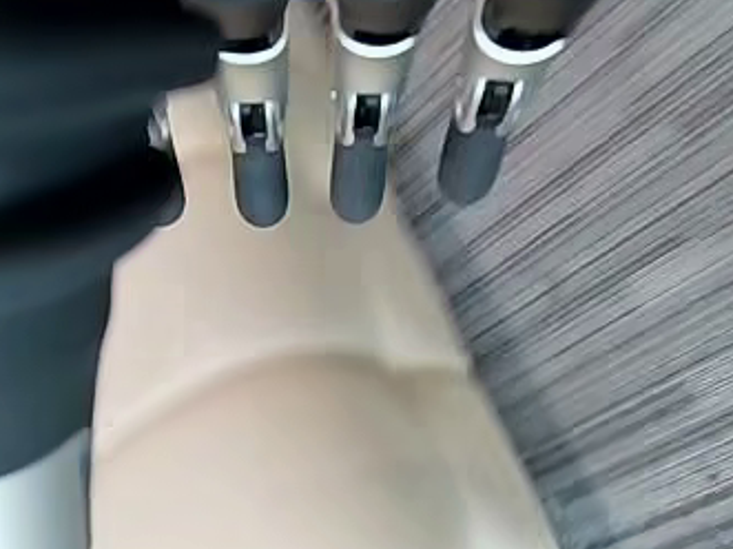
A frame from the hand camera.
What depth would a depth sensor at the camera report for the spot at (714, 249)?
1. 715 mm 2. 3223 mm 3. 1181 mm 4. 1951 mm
1.
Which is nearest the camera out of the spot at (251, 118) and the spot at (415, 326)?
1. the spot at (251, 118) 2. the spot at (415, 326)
1.
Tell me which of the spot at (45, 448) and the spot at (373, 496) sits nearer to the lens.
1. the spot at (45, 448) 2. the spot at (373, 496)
1.
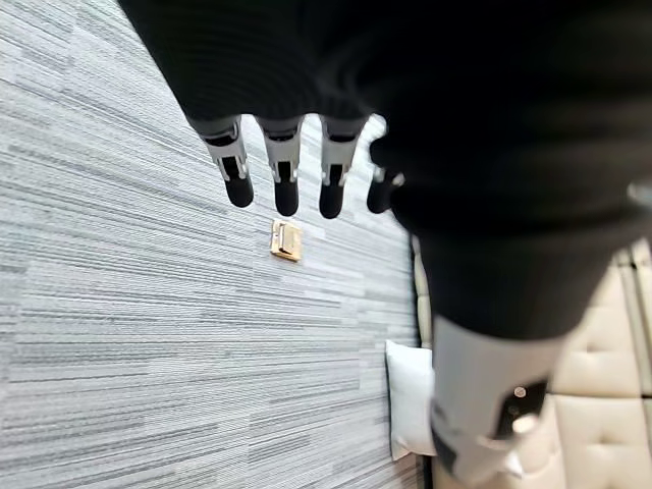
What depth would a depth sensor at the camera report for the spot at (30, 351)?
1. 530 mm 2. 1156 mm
1.
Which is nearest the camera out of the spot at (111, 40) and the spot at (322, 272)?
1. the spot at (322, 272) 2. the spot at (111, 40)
2.
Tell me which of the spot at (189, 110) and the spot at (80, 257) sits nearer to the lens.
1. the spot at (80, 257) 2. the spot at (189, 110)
2.
